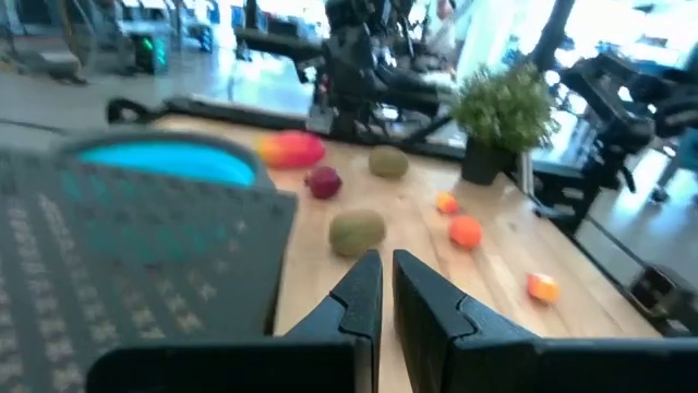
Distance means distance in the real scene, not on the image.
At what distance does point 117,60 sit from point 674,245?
19.400 ft

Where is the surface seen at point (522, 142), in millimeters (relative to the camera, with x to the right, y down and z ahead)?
(283, -95, 580)

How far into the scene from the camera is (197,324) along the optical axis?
11.4cm

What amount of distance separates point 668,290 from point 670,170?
12.847ft

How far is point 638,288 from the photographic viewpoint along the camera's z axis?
406mm

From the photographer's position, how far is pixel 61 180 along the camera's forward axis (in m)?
0.179

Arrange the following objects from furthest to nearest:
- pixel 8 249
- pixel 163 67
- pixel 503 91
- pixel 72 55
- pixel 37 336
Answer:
pixel 163 67
pixel 72 55
pixel 503 91
pixel 8 249
pixel 37 336

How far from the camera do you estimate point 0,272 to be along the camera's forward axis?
0.119 meters

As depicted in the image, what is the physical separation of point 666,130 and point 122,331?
92.8cm

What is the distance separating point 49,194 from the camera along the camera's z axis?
6.54 inches

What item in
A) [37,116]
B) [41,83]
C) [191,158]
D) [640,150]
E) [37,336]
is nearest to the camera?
[37,336]

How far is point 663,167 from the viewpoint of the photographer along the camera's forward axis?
130.04 inches

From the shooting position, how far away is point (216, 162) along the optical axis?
42.5 centimetres

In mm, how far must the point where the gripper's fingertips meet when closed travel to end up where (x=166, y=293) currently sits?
78

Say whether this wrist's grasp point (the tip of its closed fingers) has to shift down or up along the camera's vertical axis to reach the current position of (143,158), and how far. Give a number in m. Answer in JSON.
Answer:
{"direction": "up", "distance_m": 0.067}

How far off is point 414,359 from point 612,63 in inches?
35.93

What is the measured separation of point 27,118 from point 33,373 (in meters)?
3.533

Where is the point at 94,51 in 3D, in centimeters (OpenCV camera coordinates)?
(-307.3, -176.6, 416.6)

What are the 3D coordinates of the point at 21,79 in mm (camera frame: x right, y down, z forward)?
(-3209, -1172, 3396)

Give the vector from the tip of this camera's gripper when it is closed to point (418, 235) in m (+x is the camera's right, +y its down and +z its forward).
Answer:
(0.078, 0.028, 0.360)

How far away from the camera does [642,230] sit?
2.690 meters

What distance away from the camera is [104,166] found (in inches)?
7.93

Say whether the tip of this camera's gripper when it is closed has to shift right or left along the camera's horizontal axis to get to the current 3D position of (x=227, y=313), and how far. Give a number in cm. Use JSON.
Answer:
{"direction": "left", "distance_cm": 5.3}

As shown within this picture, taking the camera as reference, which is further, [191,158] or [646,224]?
[646,224]

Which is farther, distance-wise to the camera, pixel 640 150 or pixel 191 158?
pixel 640 150

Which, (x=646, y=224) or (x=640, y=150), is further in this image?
(x=646, y=224)

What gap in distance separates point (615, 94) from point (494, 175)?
35.3 cm
